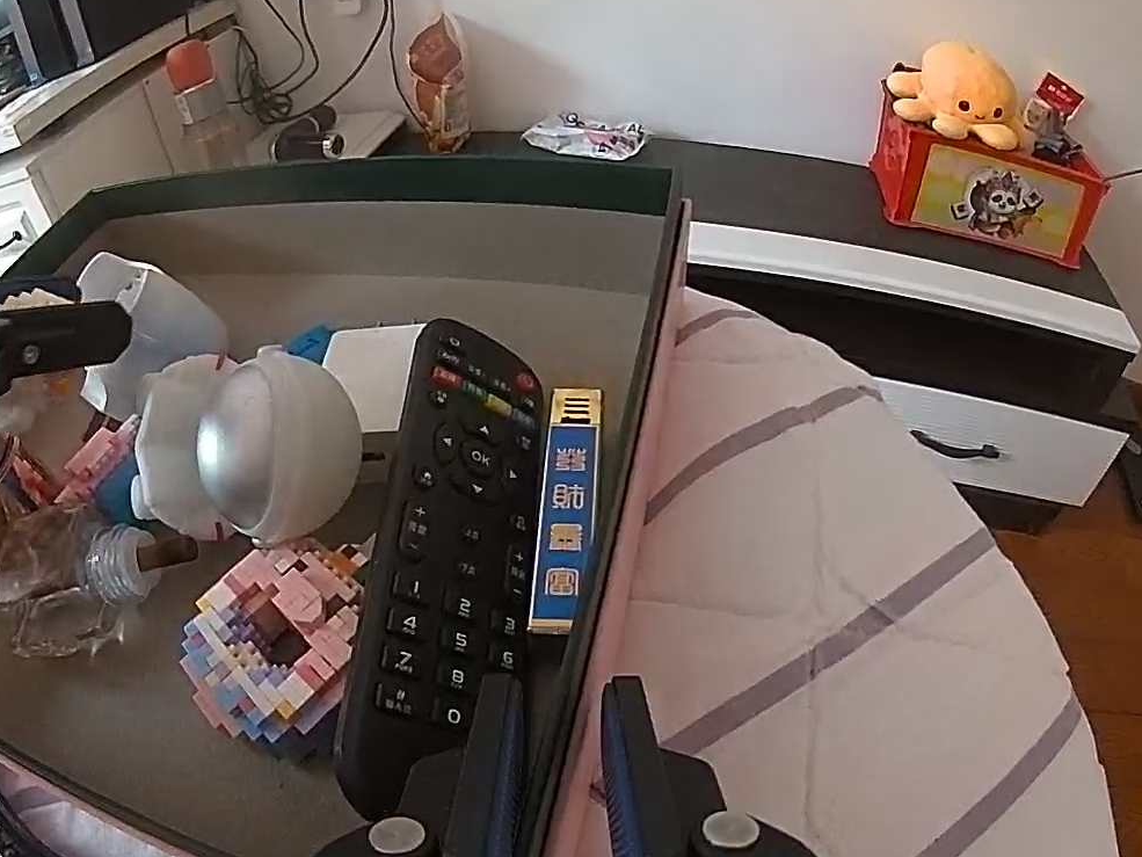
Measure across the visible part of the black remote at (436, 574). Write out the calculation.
Physical span ≈ 3.9 cm
Endpoints: (372, 562), (529, 593)
Span in the image = √((529 - 372)² + (593 - 562)²) = 160 px
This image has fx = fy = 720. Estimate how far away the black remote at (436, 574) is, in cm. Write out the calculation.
Distance from the camera = focal length · physical span / span in the image = 720 · 3.9 / 160 = 17.6 cm
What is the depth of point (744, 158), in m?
1.002
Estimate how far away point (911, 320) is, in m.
0.859
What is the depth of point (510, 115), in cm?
108.5
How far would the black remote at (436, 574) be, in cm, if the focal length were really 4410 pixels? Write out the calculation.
Distance from the camera = focal length · physical span / span in the image = 4410 · 3.9 / 160 = 107.5 cm
